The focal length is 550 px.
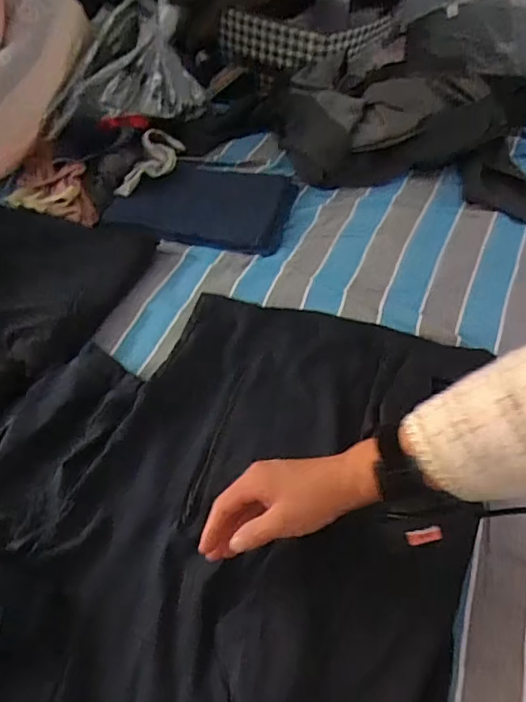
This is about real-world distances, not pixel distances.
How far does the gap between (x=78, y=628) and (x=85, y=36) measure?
903mm

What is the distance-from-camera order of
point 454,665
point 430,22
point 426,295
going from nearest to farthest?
point 454,665
point 426,295
point 430,22

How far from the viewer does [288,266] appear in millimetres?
811

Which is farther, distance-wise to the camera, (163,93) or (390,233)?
(163,93)

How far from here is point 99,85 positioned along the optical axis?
895 millimetres

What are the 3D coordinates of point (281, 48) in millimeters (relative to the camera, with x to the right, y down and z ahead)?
(38, -612, 1109)

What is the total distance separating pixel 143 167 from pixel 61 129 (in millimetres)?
139

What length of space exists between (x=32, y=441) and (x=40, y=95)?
0.60 metres

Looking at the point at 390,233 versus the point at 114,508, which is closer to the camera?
the point at 114,508

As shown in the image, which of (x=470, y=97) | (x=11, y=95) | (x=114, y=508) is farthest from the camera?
(x=470, y=97)

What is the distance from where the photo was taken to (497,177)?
958 mm

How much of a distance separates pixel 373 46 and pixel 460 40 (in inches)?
12.23

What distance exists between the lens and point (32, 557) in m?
0.52

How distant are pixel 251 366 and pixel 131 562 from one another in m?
0.27

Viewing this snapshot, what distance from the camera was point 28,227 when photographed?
81.7 centimetres

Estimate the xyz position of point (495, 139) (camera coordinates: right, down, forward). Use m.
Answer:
(0.415, -0.379, 0.979)

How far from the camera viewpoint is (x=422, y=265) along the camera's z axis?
0.82 m

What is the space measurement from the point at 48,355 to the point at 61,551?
0.25 m

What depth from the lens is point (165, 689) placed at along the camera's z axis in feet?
1.53

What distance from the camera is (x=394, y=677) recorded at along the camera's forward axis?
1.463 feet

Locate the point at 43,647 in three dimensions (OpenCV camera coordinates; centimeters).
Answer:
(-19.1, 25.8, 47.7)

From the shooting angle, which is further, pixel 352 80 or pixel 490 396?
pixel 352 80

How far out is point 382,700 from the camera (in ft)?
1.44
